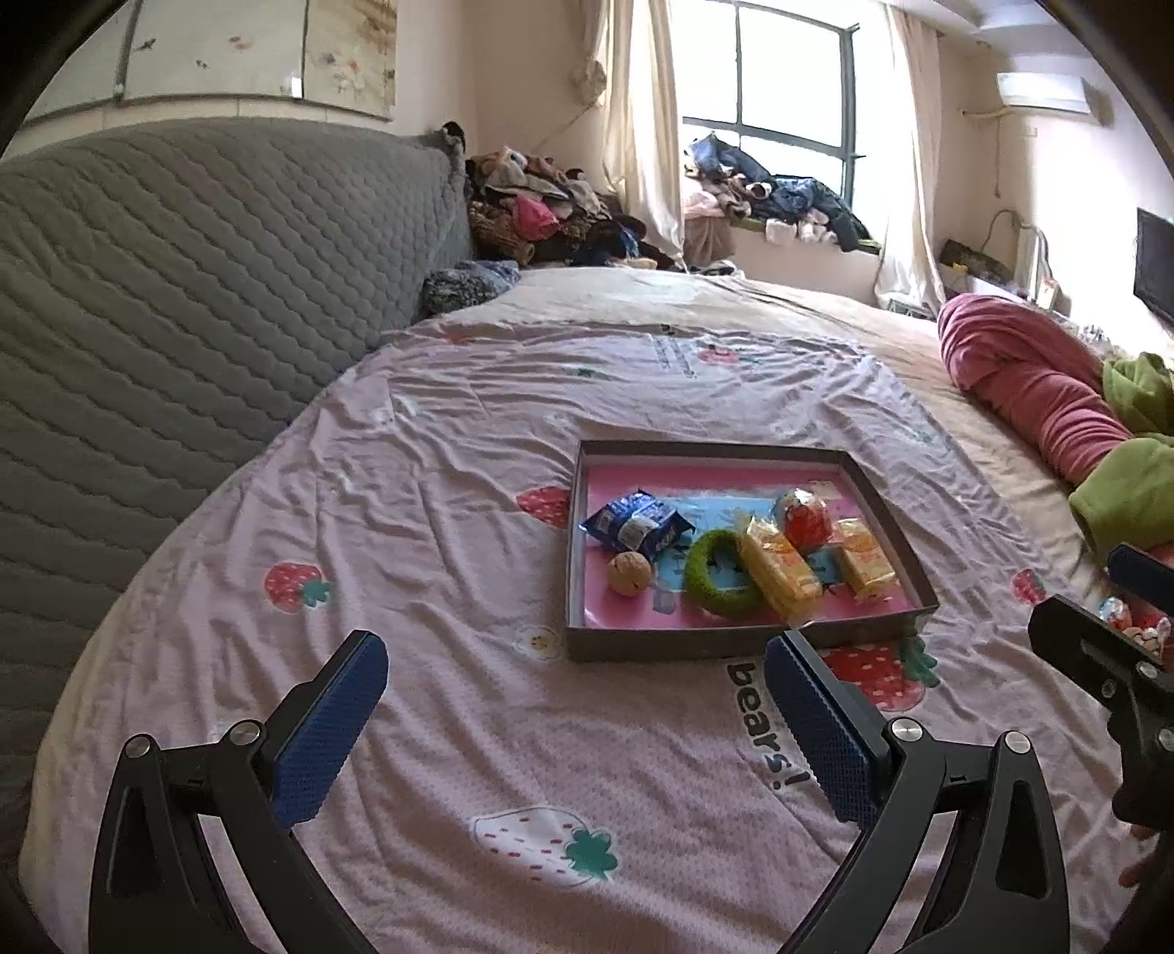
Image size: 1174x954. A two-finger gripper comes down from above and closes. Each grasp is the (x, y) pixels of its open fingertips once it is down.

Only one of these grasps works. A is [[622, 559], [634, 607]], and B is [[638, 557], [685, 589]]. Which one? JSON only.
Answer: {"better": "A", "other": "slips"}

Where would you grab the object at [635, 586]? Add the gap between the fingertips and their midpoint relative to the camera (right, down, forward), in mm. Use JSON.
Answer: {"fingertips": [[592, 578], [663, 586]], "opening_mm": 54, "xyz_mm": [37, 60, 341]}

